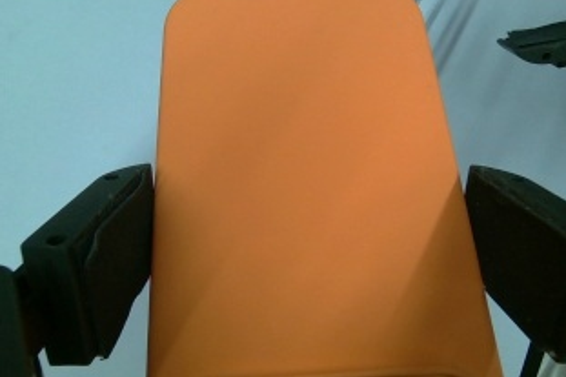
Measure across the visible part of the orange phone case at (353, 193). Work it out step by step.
Actual span ≈ 6.8 cm
Endpoints: (157, 193), (461, 193)
Apparent span = 461 − 157 = 304 px
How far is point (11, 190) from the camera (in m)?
0.221
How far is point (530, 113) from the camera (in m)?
0.271
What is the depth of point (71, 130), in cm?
23.7
